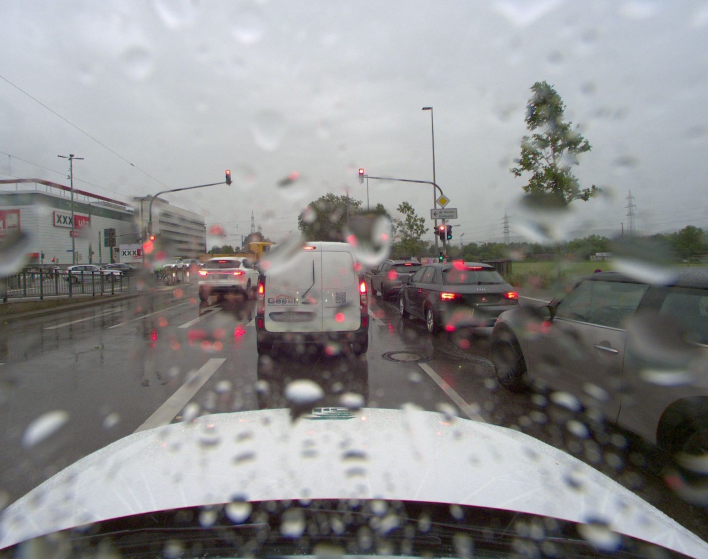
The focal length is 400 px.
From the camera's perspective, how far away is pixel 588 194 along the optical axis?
630 inches

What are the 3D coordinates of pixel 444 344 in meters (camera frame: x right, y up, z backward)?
(1.61, -1.16, -7.53)

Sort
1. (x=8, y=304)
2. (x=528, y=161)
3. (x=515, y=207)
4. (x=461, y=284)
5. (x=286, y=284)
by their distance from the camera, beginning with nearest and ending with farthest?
(x=286, y=284) → (x=461, y=284) → (x=8, y=304) → (x=528, y=161) → (x=515, y=207)

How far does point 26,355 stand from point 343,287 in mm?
10431

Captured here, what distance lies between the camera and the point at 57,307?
37.8 ft

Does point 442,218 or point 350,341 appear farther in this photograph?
point 442,218

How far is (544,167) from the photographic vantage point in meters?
17.9

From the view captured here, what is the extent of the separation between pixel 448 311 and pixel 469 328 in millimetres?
480

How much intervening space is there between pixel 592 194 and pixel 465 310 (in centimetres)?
1179

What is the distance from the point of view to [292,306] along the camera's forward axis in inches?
230

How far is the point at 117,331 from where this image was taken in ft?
26.6

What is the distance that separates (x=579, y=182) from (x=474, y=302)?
12.9m

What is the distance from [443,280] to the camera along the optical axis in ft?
25.1

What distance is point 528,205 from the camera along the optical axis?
18338mm

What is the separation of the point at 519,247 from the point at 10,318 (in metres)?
22.4

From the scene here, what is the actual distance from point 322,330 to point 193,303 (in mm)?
9571

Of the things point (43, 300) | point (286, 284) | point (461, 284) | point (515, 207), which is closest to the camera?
point (286, 284)

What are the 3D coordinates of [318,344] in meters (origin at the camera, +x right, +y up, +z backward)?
(-0.53, -0.93, -5.85)

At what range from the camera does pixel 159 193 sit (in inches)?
863

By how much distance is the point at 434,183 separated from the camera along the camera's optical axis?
29899 millimetres

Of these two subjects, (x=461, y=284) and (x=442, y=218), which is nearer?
(x=461, y=284)

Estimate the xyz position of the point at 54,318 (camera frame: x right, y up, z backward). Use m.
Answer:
(-8.30, -1.06, -10.35)

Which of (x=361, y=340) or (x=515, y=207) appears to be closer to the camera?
(x=361, y=340)
